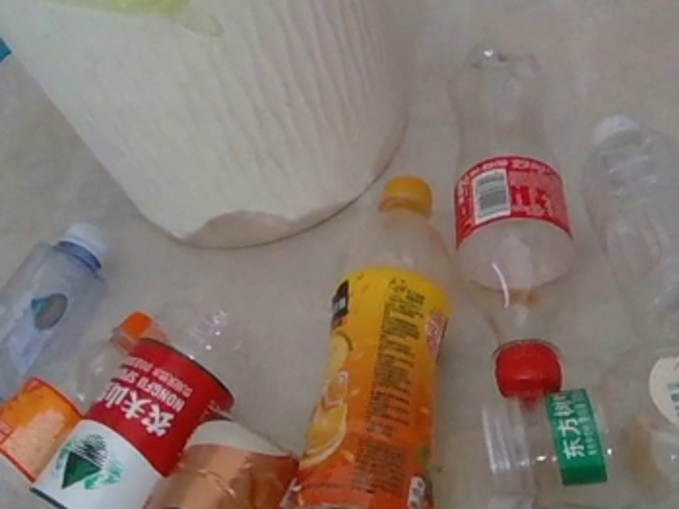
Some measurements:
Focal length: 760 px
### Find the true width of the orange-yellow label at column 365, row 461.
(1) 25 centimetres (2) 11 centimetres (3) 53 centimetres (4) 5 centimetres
(4) 5 centimetres

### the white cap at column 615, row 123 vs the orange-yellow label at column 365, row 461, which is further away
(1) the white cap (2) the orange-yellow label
(1) the white cap

